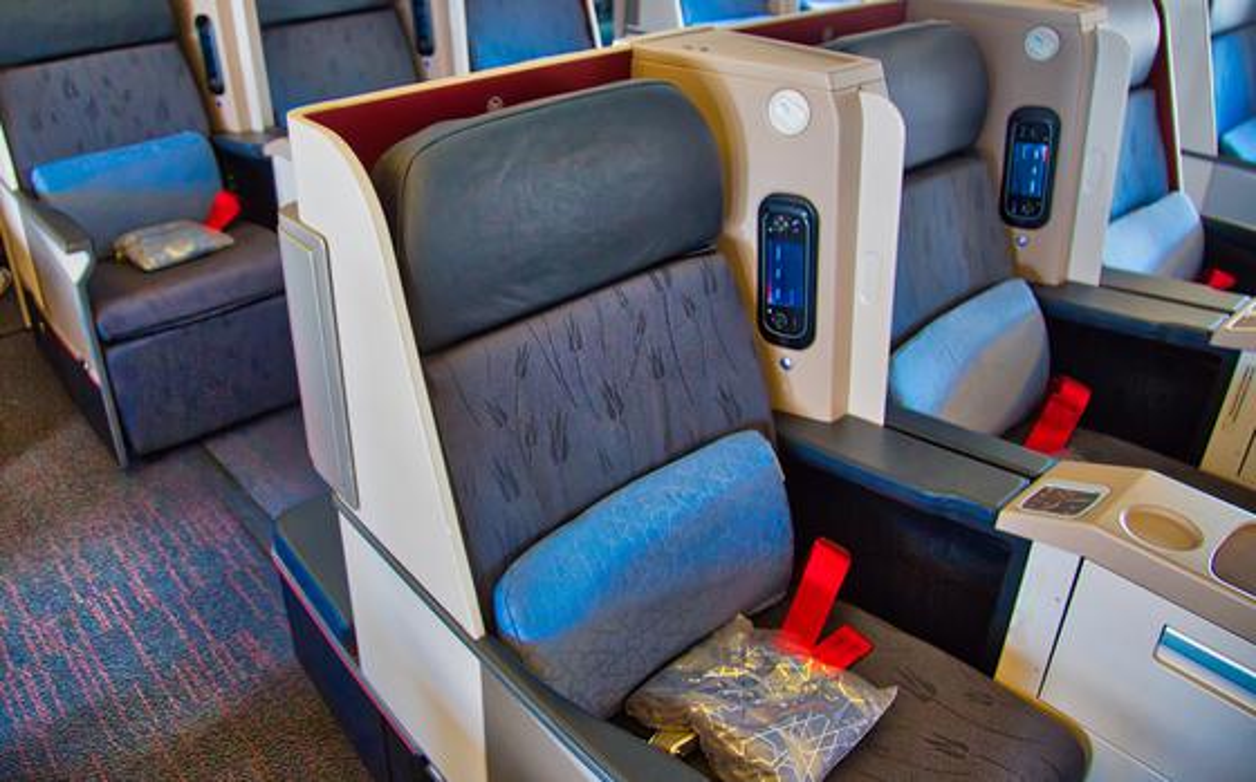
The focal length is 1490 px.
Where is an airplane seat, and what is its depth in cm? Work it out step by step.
Position in the image: (629, 417)
Endpoints: (440, 128), (864, 774)
Apparent size = √((864 - 440)² + (774 - 128)²) = 773 px
Real size ≈ 97.1 cm
Distance from the camera = focal length × real size / apparent size = 1490 × 97.1 / 773 = 187.2 cm
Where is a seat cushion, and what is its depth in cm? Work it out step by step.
Position in the image: (590, 404)
Endpoints: (456, 489), (743, 310)
Apparent size = √((743 - 456)² + (489 - 310)²) = 338 px
Real size ≈ 43.5 cm
Distance from the camera = focal length × real size / apparent size = 1490 × 43.5 / 338 = 191.8 cm
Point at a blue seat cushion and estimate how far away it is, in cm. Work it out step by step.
Position in the image: (649, 572)
Endpoints: (523, 659), (781, 480)
Apparent size = √((781 - 523)² + (659 - 480)²) = 314 px
Real size ≈ 39.6 cm
Distance from the camera = focal length × real size / apparent size = 1490 × 39.6 / 314 = 187.9 cm
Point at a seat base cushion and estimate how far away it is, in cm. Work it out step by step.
Position in the image: (945, 715)
Endpoints: (756, 626), (1079, 778)
Apparent size = √((1079 - 756)² + (778 - 626)²) = 357 px
Real size ≈ 44.9 cm
Distance from the camera = focal length × real size / apparent size = 1490 × 44.9 / 357 = 187.4 cm
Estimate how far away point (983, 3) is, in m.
2.52
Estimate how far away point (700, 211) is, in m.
1.99
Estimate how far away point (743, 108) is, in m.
2.01
